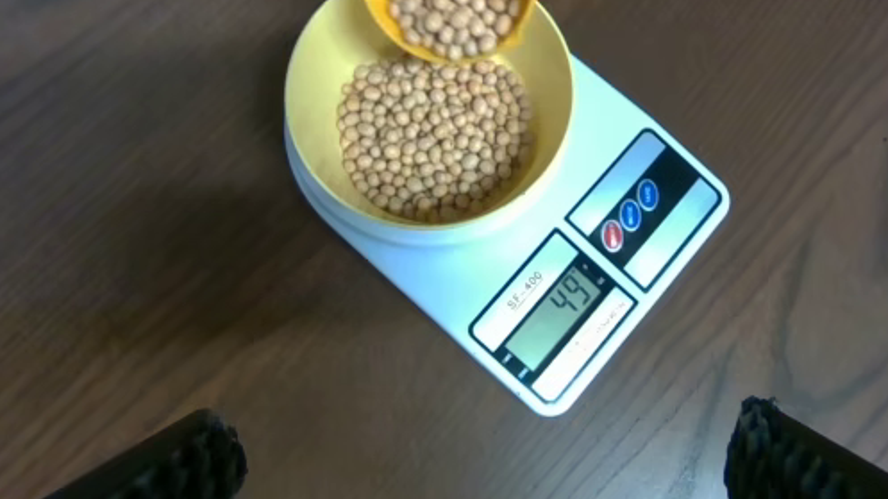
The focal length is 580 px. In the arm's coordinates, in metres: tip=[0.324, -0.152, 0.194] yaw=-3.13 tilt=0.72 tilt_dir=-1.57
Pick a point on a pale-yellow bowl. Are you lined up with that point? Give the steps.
Pale-yellow bowl: pixel (313, 113)
Where the gripper would land if lowered vertically: (479, 412)
Error right in the image ~ -0.076 m
Error up in the image ~ 0.127 m
Image right, in the arm's axes = (cos(yaw), sin(yaw)) = (cos(-3.13), sin(-3.13)) = (-1.000, -0.012)
Image up, in the arm's axes = (-sin(yaw), cos(yaw)) = (0.012, -1.000)
Move = error right * image right + error up * image up = -0.076 * (-1.000, -0.012) + 0.127 * (0.012, -1.000) = (0.078, -0.126) m
New position = tip + move = (0.324, -0.152) + (0.078, -0.126) = (0.402, -0.278) m
Length of the move = sqrt(0.078**2 + (-0.126)**2) = 0.148 m
Lined up (within 0.02 m)? 0.148 >= 0.02, so no
